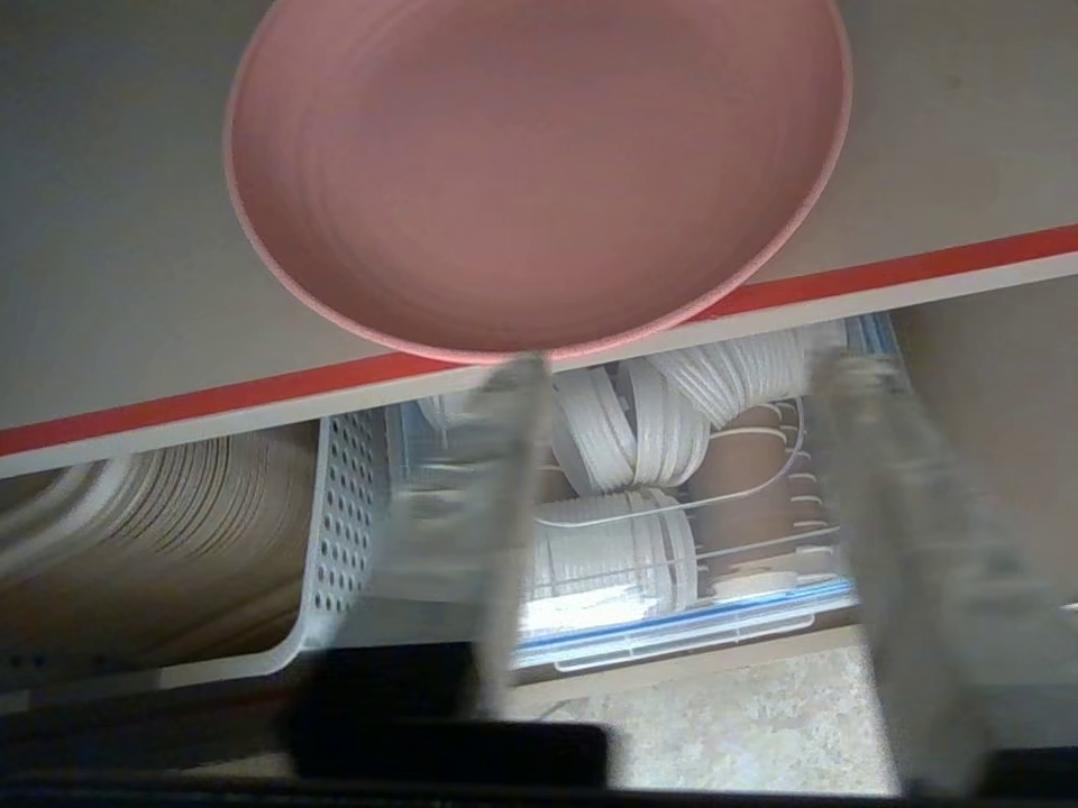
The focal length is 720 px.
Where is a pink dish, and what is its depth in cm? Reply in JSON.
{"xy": [527, 170], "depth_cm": 25.5}
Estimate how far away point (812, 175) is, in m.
0.214
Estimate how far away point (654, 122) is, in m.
0.260
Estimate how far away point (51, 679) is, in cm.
46.5
